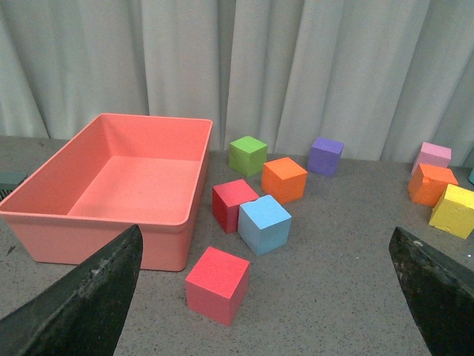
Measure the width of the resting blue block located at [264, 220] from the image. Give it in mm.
approximately 84 mm

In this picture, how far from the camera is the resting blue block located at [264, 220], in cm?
approximately 43 cm

